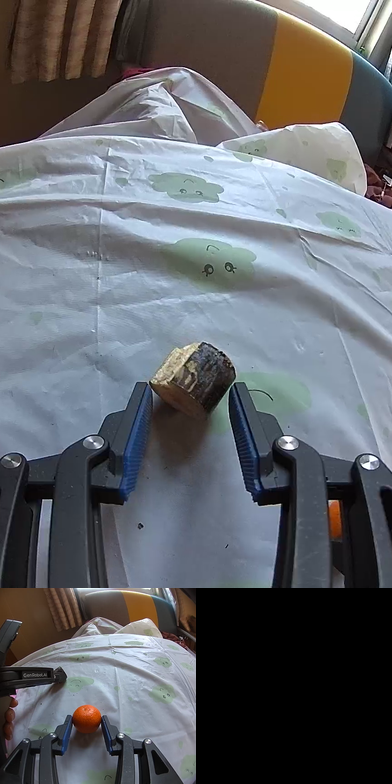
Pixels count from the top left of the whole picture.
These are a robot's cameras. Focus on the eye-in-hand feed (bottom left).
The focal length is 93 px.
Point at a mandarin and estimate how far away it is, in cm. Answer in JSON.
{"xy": [86, 718], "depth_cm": 10.7}
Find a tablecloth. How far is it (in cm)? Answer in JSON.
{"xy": [132, 681], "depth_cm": 16.4}
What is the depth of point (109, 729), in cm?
8.8
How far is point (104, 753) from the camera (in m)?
0.102
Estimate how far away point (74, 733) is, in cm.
12.9
